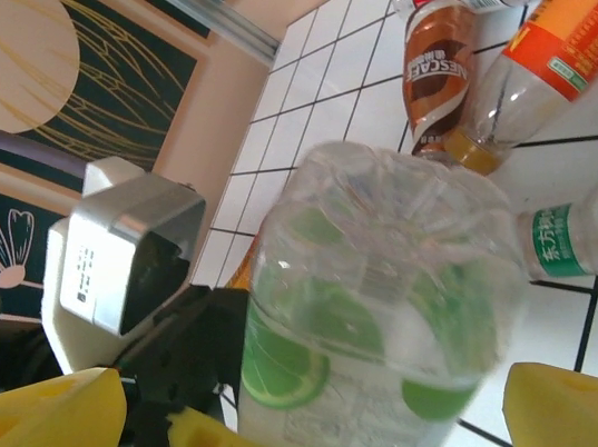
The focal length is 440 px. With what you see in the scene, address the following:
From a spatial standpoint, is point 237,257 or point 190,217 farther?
point 237,257

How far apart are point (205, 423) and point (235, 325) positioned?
5.7 centimetres

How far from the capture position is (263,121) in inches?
29.11

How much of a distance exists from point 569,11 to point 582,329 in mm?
187

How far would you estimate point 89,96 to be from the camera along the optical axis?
2.384 feet

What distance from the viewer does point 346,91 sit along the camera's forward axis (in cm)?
55.5

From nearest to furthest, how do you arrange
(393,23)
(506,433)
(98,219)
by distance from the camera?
(98,219), (506,433), (393,23)

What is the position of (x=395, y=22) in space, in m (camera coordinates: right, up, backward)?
(0.115, 0.238, -0.518)

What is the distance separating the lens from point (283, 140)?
0.651 m

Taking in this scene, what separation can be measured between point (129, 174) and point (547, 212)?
213mm

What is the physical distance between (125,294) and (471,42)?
1.156 ft

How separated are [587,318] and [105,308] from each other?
251 mm

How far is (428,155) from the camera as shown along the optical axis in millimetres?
348

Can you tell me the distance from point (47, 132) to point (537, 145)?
0.692 meters

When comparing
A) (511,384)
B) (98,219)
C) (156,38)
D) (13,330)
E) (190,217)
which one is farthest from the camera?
(156,38)

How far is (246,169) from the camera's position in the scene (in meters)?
0.724

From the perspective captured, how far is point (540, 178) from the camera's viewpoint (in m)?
0.300

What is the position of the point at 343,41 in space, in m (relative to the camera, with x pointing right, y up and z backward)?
(0.062, 0.252, -0.609)

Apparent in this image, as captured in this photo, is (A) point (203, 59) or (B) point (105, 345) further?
(A) point (203, 59)

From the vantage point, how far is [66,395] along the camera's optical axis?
0.076 metres

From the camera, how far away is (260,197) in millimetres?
645

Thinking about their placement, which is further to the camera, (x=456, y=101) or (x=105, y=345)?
(x=456, y=101)

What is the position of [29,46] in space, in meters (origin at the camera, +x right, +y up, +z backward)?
(-0.418, 0.276, -0.683)
